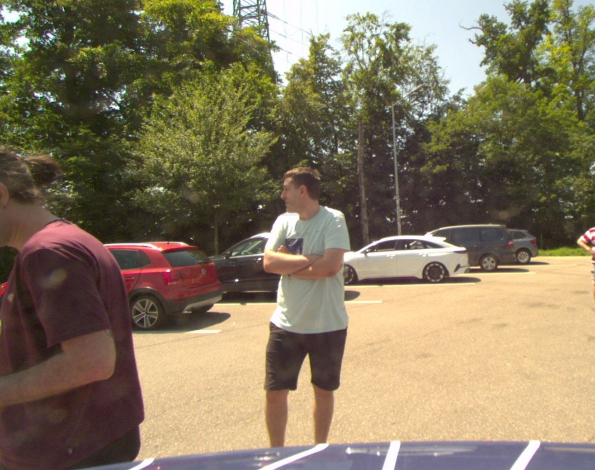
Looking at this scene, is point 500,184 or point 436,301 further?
point 500,184

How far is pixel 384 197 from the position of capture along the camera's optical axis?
2724 centimetres

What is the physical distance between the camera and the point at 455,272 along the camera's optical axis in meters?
11.1

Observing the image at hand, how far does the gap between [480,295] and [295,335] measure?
844cm

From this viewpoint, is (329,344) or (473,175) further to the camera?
(473,175)

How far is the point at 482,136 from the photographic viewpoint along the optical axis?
2689 cm

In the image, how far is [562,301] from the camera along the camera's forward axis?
8.05 meters

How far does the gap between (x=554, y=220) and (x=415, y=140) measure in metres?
12.3

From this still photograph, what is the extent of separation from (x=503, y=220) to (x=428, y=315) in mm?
23661

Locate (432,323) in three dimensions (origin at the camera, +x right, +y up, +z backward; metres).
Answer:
(2.45, -1.58, -6.98)

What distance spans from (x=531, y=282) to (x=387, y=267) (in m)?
4.36

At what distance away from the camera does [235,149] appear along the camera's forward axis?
2035 centimetres

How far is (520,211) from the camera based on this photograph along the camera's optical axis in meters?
27.0

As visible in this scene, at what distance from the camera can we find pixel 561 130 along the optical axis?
2756cm

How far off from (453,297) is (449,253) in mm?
2168

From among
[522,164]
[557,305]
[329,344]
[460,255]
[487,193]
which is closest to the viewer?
[329,344]

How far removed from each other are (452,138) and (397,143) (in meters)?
4.09

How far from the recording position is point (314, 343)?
7.96ft

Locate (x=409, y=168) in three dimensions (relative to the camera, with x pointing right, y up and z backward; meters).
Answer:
(7.67, 4.49, -26.65)

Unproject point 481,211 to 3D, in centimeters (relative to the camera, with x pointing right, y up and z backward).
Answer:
(1292, 164, -2658)

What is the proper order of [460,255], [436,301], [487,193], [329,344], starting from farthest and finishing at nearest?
[487,193]
[460,255]
[436,301]
[329,344]

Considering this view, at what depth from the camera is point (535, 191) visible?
23.3 meters

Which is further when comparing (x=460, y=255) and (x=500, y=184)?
(x=500, y=184)
